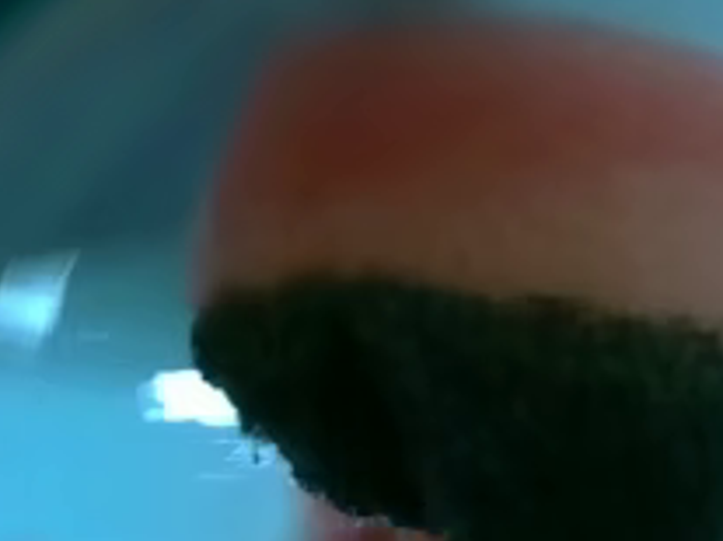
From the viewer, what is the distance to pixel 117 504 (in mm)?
114

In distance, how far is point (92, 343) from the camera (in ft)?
0.345

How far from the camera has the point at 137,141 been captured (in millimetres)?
97

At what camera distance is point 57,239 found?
3.96 inches

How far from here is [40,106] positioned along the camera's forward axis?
0.096 meters

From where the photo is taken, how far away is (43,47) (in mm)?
94

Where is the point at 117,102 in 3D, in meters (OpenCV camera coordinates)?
(-0.019, -0.014, 0.096)

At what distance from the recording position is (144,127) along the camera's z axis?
0.317 feet

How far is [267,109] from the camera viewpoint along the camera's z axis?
94mm

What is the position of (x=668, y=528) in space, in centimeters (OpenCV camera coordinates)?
(2.0, 1.7, 7.4)

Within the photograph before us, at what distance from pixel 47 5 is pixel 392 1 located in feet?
0.088

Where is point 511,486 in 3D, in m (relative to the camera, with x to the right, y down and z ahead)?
(0.010, 0.014, 0.075)

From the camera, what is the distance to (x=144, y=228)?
0.329 feet
